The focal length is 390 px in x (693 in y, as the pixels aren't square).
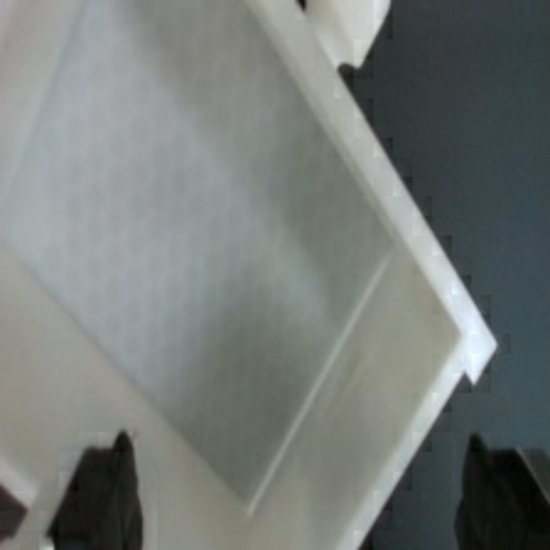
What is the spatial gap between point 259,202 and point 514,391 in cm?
11.3

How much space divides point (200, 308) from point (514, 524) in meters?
0.09

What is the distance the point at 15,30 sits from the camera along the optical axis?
0.344 ft

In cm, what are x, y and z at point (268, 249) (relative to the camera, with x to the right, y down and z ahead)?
(-0.3, -0.4, 12.7)

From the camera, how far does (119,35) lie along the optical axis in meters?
0.11

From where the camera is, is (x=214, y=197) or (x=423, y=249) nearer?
(x=423, y=249)

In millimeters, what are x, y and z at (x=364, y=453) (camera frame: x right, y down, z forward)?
(24, 29, 109)

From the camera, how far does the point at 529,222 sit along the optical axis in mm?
141

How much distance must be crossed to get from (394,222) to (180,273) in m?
0.07

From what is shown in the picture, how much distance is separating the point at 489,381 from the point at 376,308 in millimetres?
58

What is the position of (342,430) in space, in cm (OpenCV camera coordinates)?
(2.0, 2.8, 12.0)

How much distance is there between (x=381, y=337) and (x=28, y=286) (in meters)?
0.11

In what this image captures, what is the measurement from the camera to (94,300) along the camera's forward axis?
0.12 m

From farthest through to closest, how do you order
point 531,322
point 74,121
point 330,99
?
point 531,322, point 74,121, point 330,99

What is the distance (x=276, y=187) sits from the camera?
0.12m

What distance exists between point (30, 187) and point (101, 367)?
37 mm

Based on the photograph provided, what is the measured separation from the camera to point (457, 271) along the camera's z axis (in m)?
0.14

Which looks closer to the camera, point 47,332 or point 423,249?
point 423,249

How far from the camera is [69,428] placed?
10.8cm

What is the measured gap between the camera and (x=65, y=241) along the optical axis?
0.386ft

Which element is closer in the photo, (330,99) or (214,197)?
(330,99)

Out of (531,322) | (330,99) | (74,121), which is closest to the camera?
(330,99)

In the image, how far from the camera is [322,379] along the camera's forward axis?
0.14 metres
